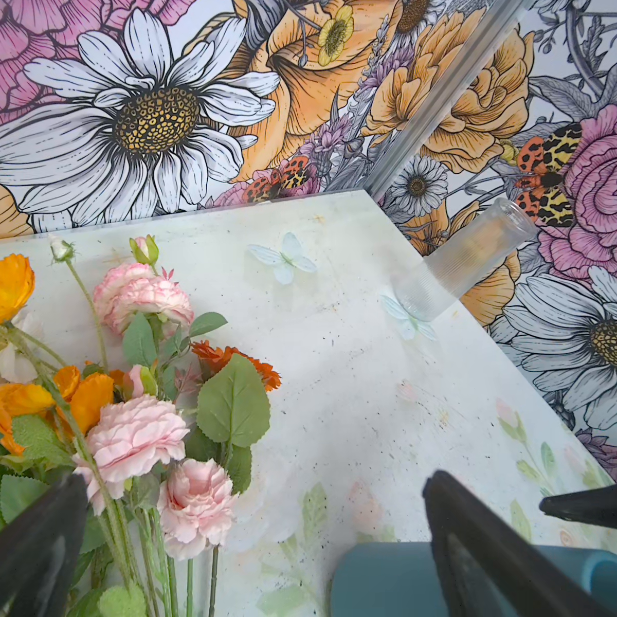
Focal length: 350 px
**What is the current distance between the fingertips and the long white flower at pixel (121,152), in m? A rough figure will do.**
~0.41 m.

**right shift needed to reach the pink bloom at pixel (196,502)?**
No.

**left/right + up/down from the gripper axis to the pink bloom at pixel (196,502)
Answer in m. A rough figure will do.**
0.04 m left, 0.16 m down.

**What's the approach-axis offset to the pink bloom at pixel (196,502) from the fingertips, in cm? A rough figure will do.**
~11 cm.

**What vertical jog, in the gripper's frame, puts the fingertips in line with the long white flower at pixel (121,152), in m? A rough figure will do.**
0.05 m up.

